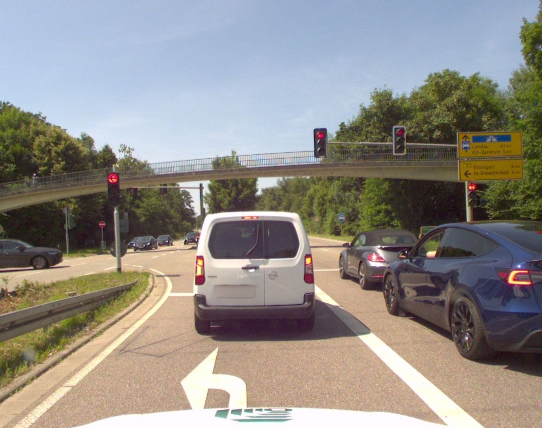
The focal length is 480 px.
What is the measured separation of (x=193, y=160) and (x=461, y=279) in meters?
34.3

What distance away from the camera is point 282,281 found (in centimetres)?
671

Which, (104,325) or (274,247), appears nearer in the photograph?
(274,247)

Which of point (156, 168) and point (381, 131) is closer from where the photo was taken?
point (381, 131)

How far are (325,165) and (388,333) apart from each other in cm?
2951

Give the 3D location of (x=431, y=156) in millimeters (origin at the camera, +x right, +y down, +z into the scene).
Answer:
(12559, -4456, 38494)

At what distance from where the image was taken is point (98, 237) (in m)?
70.2

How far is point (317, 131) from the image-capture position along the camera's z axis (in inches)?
903

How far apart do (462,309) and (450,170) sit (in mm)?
31001

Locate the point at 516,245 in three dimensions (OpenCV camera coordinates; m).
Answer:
(2.65, 0.34, 5.32)

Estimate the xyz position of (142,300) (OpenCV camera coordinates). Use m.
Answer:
(-2.82, 1.87, 10.19)

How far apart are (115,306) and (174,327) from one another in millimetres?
2050

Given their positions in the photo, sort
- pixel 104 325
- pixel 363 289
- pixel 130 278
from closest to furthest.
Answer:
pixel 104 325
pixel 363 289
pixel 130 278

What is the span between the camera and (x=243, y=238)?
8.36m

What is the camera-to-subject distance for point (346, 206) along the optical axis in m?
58.1

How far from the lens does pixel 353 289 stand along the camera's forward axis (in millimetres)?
11940

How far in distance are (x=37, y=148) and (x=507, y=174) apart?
172 ft

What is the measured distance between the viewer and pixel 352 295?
10809 millimetres

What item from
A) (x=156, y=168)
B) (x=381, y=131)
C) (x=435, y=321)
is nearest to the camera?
(x=435, y=321)

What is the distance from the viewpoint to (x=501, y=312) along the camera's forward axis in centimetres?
502

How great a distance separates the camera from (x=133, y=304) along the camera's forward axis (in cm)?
949

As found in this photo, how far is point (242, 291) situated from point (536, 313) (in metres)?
3.56

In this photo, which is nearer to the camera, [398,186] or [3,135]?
[398,186]
